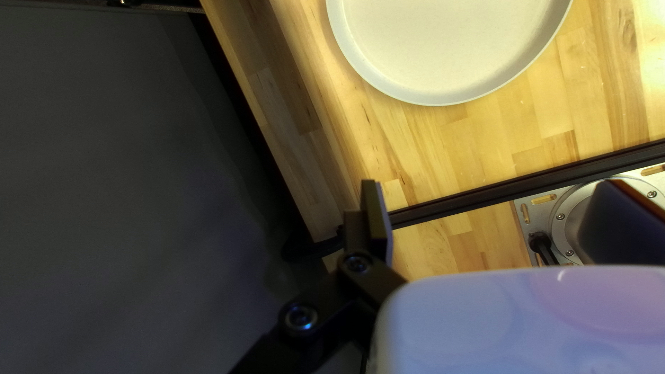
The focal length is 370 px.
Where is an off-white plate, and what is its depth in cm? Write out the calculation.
Position in the image: (437, 51)
Edges: (343, 52), (541, 52)
Span in pixels = 541 − 343 = 198 px
True span ≈ 21.4 cm
Depth = focal length × true span ÷ span in pixels = 370 × 21.4 ÷ 198 = 40.0 cm
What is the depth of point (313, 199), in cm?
53.0
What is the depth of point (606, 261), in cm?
13.6
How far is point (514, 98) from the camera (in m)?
0.423
